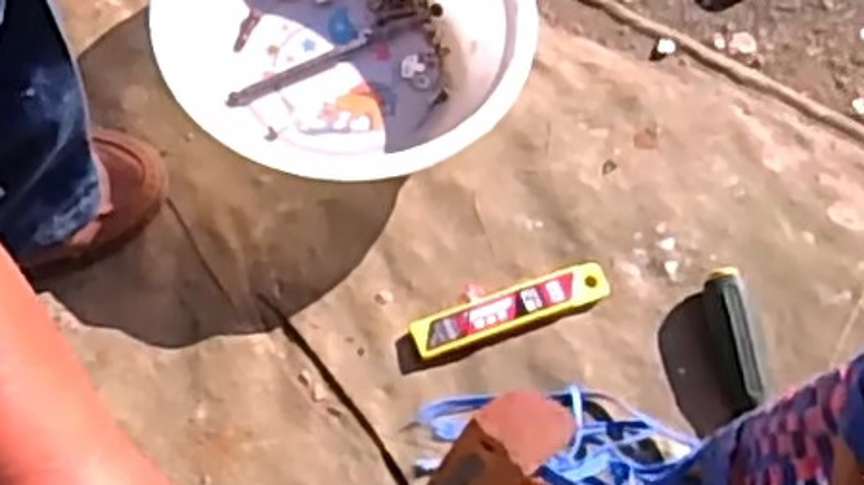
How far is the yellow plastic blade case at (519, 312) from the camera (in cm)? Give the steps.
Opposite edges: (411, 347), (605, 277)
Actual span ≈ 13.5 cm
Span in the image = sqrt((605 - 411)^2 + (347 - 277)^2) = 206 px
Focal length ≈ 1110 px
Depth = focal length * actual span / span in the image = 1110 * 13.5 / 206 = 72.7 cm
